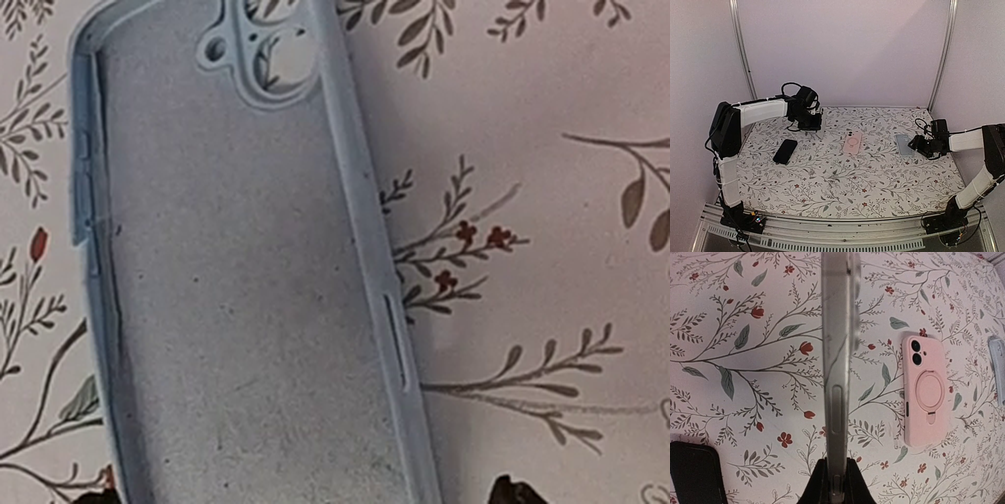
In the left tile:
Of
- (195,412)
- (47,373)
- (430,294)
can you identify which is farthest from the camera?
(47,373)

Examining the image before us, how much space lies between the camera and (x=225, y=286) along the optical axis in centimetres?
15.1

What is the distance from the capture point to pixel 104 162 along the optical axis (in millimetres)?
164

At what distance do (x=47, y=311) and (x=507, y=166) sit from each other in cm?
12.9

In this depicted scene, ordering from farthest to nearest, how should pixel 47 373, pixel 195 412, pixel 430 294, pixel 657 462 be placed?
pixel 47 373 → pixel 195 412 → pixel 430 294 → pixel 657 462

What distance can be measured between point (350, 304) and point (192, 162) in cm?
5.1

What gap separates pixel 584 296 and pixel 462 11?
6.2cm

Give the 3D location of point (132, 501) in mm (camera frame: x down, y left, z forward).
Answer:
(62, 49, 153)

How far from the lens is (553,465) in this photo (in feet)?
0.391

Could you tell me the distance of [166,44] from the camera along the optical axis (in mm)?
159

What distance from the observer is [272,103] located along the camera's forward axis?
14.5 centimetres

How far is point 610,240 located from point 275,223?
0.229 feet

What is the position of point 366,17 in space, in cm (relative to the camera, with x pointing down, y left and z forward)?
(-5.1, -0.7, 13.9)

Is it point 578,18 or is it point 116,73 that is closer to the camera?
point 578,18

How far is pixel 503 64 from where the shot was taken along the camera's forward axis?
0.126m

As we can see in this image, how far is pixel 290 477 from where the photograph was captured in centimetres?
14.2

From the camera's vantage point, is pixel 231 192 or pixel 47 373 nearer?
pixel 231 192

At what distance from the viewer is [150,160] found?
0.158 m

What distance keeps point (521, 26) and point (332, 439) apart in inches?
3.65

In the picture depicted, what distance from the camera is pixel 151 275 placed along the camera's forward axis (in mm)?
159

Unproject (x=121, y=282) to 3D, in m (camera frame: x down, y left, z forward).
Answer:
(0.008, 0.054, 0.163)

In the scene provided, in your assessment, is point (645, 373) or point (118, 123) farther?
point (118, 123)

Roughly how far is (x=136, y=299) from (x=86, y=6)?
0.088 meters
